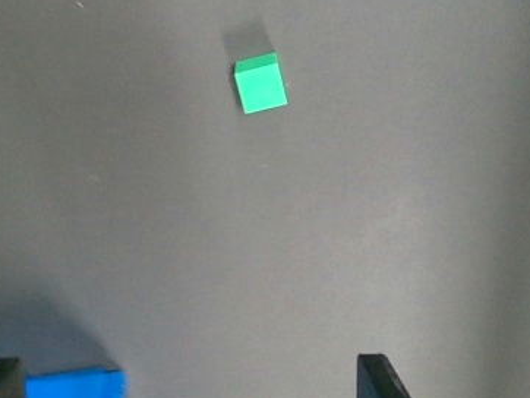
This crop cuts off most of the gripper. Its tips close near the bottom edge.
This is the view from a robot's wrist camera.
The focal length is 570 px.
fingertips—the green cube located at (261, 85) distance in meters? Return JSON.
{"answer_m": 0.332}
